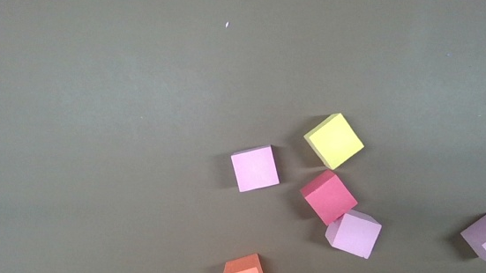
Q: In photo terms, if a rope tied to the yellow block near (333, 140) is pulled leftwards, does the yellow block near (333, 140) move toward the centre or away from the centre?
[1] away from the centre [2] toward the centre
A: [2]
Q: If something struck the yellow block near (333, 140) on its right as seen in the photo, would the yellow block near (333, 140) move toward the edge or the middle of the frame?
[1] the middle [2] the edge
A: [1]
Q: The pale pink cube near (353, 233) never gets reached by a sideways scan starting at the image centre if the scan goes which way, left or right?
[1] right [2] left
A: [2]
